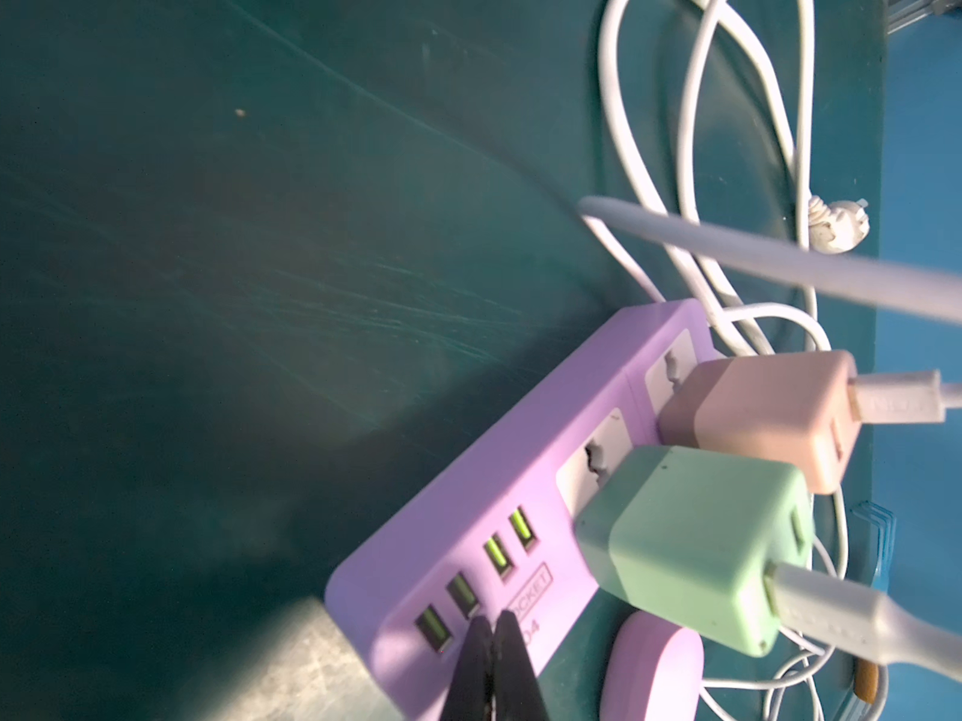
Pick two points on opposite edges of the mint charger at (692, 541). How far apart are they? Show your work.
True size ≈ 4.5 cm
Edges: (660, 616), (730, 455)
Apparent size = √((730 − 660)² + (616 − 455)²) = 176 px
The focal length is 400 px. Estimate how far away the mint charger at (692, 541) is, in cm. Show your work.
Depth = focal length × true size / apparent size = 400 × 4.5 / 176 = 10.2 cm
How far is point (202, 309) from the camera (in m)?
0.09
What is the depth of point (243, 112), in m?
0.09
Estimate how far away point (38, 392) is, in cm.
7.3
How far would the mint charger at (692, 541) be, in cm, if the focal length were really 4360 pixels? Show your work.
Depth = focal length × true size / apparent size = 4360 × 4.5 / 176 = 111.5 cm
